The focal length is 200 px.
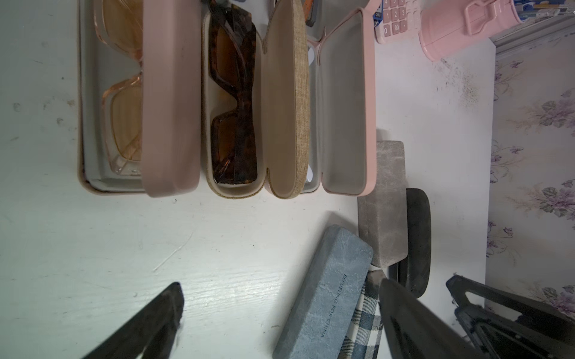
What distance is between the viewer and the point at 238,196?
0.618 ft

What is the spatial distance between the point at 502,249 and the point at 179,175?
852 millimetres

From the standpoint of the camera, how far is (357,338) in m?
0.243

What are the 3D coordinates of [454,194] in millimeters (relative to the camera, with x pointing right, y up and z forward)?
(371, -36, 441)

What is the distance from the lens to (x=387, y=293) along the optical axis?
0.306 feet

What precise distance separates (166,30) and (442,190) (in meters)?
0.508

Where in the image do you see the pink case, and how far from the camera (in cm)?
(170, 100), 11.3 cm

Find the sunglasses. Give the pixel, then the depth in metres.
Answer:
[232, 93], 0.186 metres

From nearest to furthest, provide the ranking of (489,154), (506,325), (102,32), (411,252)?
1. (102,32)
2. (506,325)
3. (411,252)
4. (489,154)

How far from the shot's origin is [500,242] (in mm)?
583

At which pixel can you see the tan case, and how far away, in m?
(286, 108), 0.167 m

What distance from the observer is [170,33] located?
0.362 feet

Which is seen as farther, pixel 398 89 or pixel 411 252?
pixel 398 89

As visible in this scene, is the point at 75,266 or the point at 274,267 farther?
the point at 274,267

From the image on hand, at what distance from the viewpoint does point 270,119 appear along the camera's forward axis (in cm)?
19.2

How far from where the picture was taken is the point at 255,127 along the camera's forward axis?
196 mm

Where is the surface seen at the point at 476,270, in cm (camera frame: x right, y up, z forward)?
(47.4, -21.7, 49.9)

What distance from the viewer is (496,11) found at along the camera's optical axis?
288 millimetres

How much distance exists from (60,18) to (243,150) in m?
0.159

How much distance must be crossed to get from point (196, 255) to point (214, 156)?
0.296 feet
